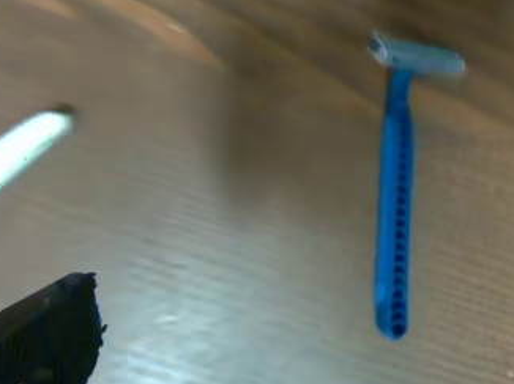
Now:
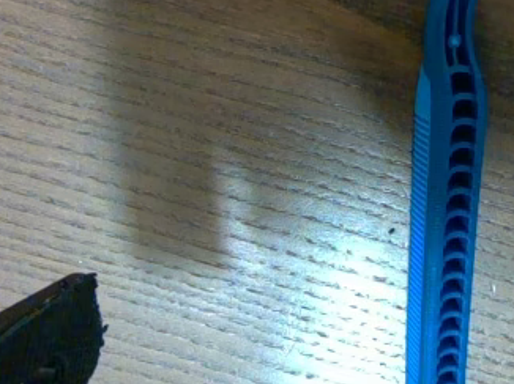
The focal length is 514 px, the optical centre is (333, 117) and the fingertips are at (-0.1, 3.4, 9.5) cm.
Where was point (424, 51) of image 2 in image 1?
[389, 106]
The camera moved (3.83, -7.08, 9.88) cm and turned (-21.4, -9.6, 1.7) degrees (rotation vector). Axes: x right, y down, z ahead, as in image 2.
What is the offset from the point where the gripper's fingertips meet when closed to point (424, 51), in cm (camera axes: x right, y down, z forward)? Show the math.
Same point in image 1: (389, 106)
Lens distortion: small
With the camera's turn undone = (389, 106) rotated by (21.4, 9.6, -1.7) degrees = (485, -105)
Parallax in y = -105 - 51 = -156 px
Pixels from centre = -105 - 117 = -222 px
Depth = (focal length * move down - pixels from centre * move ahead) / parallax = (514 * (-7.08) - (-222) * 9.88) / (-156) = (-3639.12 - (-2193.36)) / (-156) = -1445.76 / (-156) = 9.3 cm
Right of the camera = (x - centre x) * depth / focal length = (424 - 333) * 9.3 / 514 = 1.6 cm
Down from the camera = (y - centre y) * depth / focal length = (51 - 117) * 9.3 / 514 = -1.2 cm
From the fingertips = (right, down, depth) - fingertips = (1.6, -1.2, 9.3) - (-0.1, 3.4, 9.5) = (1.7, -4.6, -0.2) cm
Between the fingers? no
